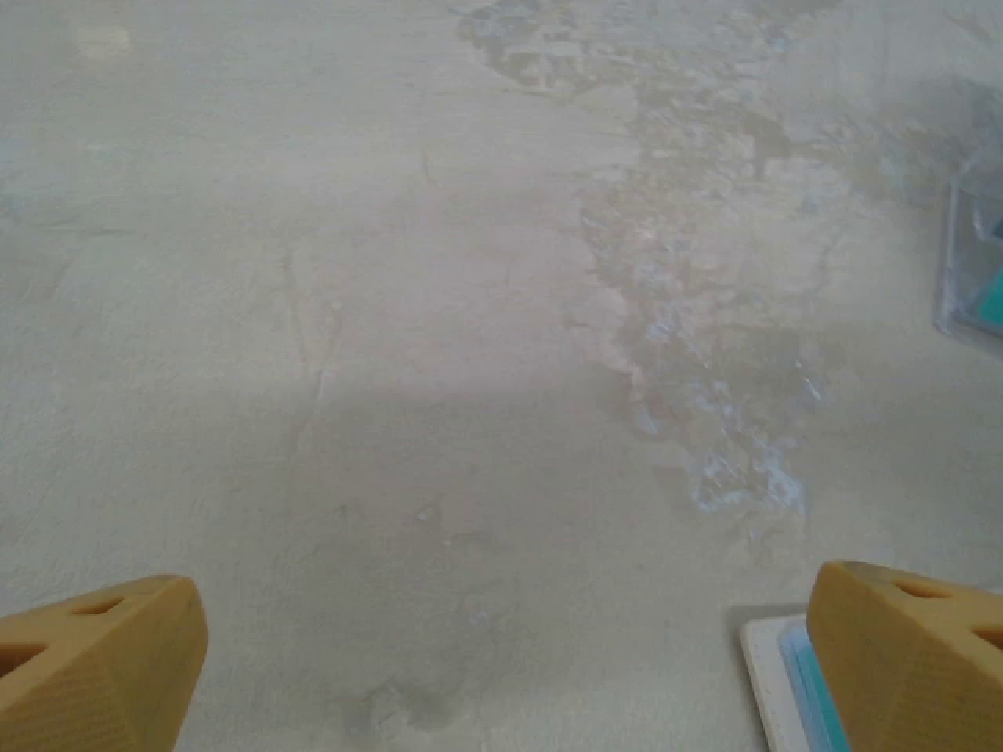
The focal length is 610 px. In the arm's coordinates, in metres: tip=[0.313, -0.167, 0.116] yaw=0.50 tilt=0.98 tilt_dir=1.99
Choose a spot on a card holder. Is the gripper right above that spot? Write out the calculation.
Card holder: at (773, 674)
Spot straight below the gripper: (457, 653)
Error right in the picture: about 0.096 m
Error up in the picture: about -0.005 m
Picture right, in the arm's axes = (cos(yaw), sin(yaw)) = (cos(0.50), sin(0.50)) = (0.878, 0.479)
Picture up, in the arm's axes = (-sin(yaw), cos(yaw)) = (-0.479, 0.878)
Move = error right * picture right + error up * picture up = 0.096 * (0.878, 0.479) + (-0.005) * (-0.479, 0.878) = (0.087, 0.042) m
Goal = tip + move = (0.313, -0.167) + (0.087, 0.042) = (0.400, -0.125) m
Length of the move = sqrt(0.087^2 + 0.042^2) = 0.097 m
Lined up (within 0.02 m)? 0.097 >= 0.02, so no
